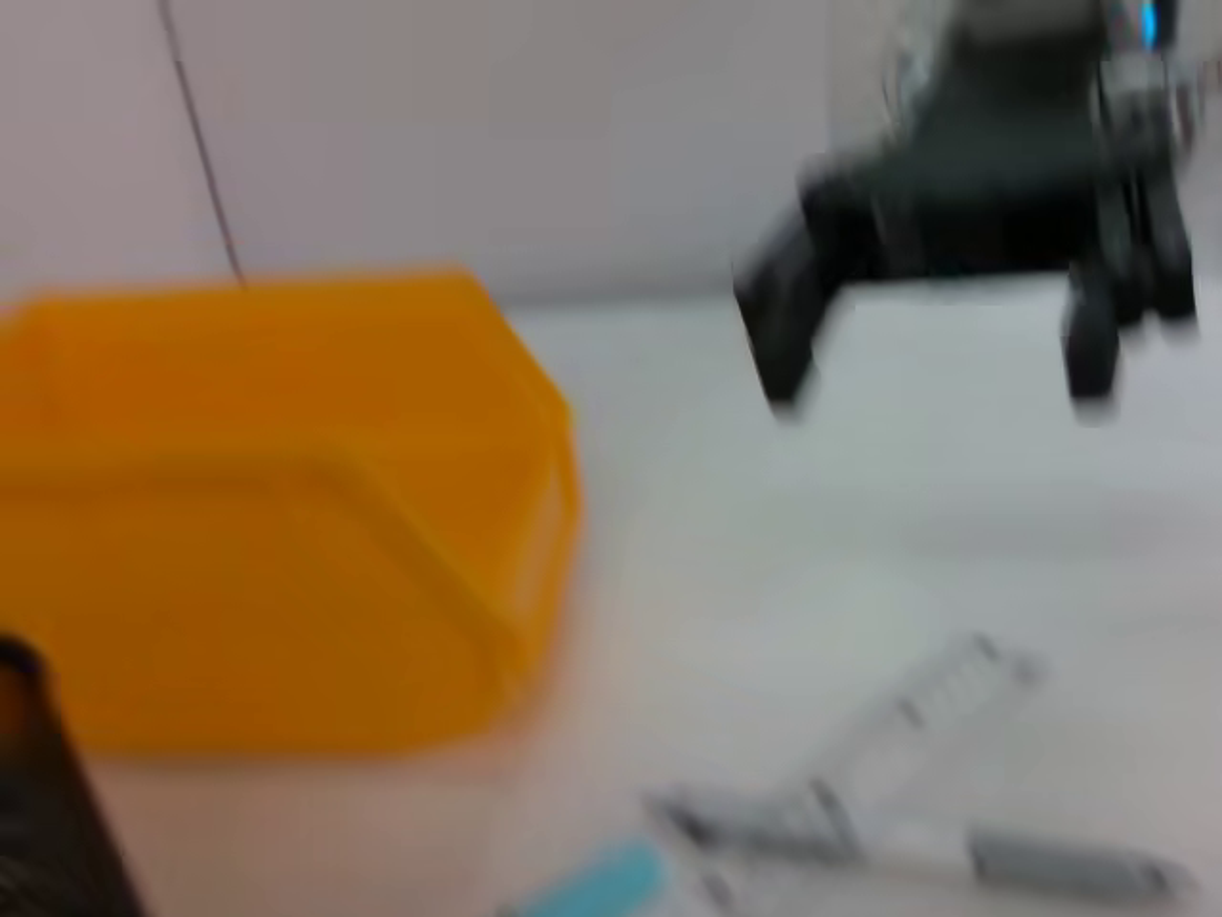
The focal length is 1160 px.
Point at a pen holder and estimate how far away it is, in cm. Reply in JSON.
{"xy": [249, 612], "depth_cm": 35.8}
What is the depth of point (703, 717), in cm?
38.0
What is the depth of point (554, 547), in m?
0.416
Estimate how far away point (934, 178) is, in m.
0.288
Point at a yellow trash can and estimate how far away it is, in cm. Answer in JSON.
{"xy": [289, 516], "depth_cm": 33.5}
